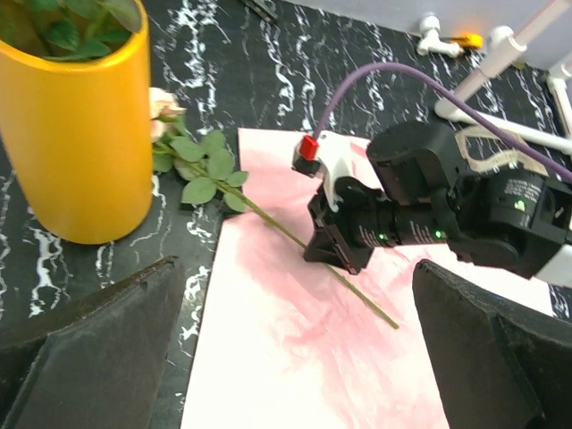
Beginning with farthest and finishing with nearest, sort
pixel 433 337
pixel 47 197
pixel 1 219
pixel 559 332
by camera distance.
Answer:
pixel 1 219 > pixel 47 197 > pixel 433 337 > pixel 559 332

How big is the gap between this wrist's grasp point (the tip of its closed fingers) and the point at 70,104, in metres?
0.169

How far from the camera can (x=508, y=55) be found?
22.06 inches

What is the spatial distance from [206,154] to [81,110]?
0.267 metres

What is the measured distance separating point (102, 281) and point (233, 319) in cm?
14.9

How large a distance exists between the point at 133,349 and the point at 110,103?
17.9cm

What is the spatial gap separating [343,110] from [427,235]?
1.129ft

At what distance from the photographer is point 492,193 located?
310 mm

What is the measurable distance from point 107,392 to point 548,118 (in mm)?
1013

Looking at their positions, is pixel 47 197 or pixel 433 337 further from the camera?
pixel 47 197

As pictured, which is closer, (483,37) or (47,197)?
(47,197)

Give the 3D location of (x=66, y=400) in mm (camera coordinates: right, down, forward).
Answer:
(-44, 37, 78)

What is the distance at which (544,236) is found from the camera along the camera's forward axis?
0.900ft

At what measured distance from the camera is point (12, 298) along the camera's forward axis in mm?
391

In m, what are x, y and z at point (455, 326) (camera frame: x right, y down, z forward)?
(0.048, 0.032, 0.106)

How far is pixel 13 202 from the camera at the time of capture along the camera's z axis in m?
0.422

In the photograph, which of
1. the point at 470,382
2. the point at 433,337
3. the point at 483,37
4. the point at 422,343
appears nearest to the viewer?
the point at 470,382

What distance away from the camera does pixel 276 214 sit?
1.687 ft

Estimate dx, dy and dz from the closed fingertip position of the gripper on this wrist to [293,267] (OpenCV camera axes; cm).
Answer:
(0.6, 4.9, 34.9)

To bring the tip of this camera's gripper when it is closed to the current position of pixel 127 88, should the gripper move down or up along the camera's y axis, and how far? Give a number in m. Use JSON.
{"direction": "up", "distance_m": 0.096}

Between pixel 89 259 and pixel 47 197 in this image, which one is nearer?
pixel 47 197

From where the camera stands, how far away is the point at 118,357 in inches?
3.87

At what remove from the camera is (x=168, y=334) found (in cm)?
13.6

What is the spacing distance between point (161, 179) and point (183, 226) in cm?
6.7

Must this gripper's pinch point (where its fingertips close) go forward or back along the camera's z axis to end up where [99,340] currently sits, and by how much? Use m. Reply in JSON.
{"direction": "back", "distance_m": 0.060}

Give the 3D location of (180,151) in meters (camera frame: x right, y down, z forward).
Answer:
(-0.129, -0.077, 0.478)

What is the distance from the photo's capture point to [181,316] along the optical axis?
439 millimetres
